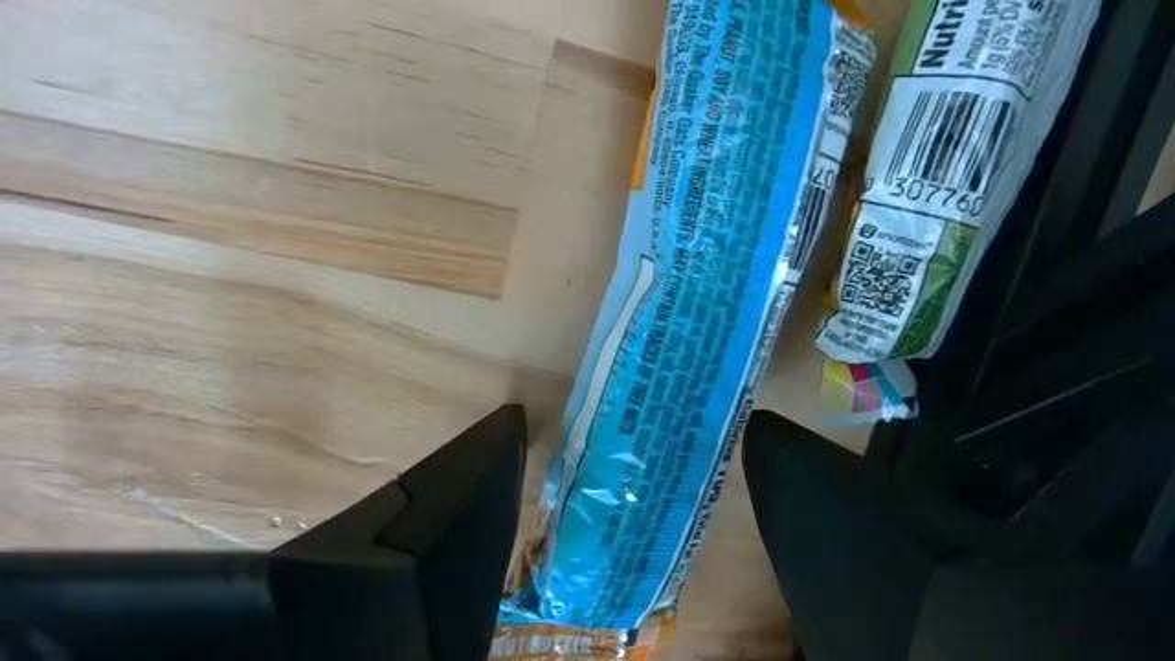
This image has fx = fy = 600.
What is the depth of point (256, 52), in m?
0.093
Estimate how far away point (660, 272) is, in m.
0.088
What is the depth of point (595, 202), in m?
0.109
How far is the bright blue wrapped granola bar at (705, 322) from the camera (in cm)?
9.1
